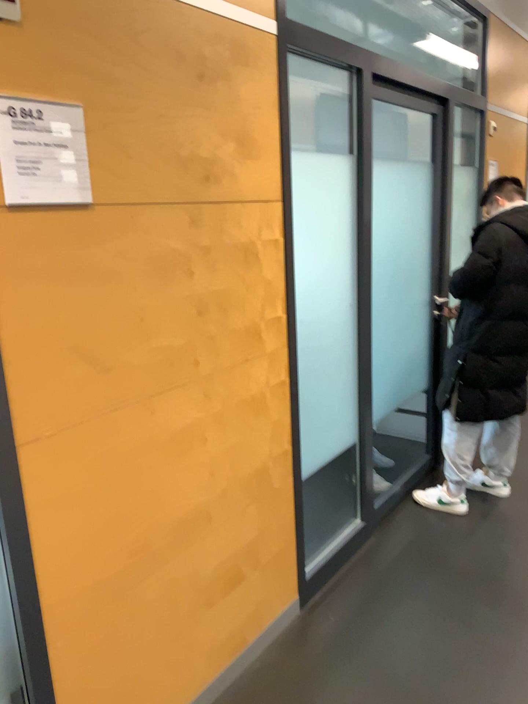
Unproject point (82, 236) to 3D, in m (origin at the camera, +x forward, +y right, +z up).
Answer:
(1.34, -0.41, 0.25)

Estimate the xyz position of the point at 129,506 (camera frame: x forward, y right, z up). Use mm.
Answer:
(1551, -354, -429)

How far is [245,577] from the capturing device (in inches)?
80.1

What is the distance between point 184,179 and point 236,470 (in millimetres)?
942

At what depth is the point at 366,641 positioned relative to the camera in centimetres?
211

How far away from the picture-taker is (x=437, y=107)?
2.94 meters

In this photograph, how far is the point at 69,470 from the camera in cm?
138

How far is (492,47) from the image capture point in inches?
160

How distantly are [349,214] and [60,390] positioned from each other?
4.99 ft

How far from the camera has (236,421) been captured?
6.24ft

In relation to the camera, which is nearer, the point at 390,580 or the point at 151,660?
the point at 151,660

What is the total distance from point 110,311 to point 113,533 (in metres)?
0.58

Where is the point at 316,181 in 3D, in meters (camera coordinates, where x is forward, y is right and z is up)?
(2.19, 0.20, 0.61)

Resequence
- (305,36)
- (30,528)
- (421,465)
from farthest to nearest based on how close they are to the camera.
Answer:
(421,465) → (305,36) → (30,528)

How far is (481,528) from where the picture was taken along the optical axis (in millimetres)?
2818

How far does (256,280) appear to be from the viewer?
191 cm

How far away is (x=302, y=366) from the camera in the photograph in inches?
87.3

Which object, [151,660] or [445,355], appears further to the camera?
[445,355]

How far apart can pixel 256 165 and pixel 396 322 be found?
152 centimetres

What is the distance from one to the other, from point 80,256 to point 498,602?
6.68 feet

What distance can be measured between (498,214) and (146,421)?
203 cm

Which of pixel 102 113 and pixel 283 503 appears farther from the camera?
pixel 283 503

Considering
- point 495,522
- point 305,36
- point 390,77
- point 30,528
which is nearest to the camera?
point 30,528
